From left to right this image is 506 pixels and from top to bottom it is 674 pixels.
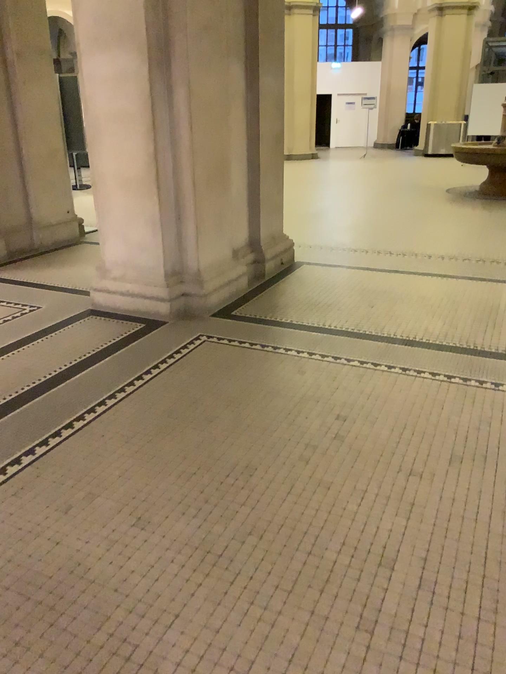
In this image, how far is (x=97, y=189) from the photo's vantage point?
13.3ft

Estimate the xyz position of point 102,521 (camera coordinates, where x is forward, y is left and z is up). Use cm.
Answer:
(201, 54, -69)

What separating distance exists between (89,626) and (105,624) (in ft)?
0.14

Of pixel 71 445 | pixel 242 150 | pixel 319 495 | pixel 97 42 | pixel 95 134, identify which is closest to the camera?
pixel 319 495

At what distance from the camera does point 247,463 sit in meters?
2.34

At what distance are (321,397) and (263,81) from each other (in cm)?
299

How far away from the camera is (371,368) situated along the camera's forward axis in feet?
10.4

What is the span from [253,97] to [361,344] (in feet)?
7.64

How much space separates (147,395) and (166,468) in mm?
679

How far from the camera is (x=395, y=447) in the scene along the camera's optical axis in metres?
2.43

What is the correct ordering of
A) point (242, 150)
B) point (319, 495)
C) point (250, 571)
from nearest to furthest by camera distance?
1. point (250, 571)
2. point (319, 495)
3. point (242, 150)

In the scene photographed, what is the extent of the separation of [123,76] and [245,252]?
1711 mm

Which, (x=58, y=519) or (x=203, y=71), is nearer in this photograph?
(x=58, y=519)

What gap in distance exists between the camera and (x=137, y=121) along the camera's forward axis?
3684 millimetres

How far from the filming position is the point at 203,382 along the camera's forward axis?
3.06 m

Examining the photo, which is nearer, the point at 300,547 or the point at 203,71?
the point at 300,547

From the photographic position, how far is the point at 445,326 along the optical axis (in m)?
3.77

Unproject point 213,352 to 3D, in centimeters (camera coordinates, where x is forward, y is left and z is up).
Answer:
(343, 24, -14)

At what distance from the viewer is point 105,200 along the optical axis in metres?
4.03

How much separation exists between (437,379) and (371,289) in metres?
1.62

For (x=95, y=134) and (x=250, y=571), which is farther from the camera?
(x=95, y=134)

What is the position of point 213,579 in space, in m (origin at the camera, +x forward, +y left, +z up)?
(1.75, 0.12, -0.78)

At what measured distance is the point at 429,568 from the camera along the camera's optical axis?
1784mm
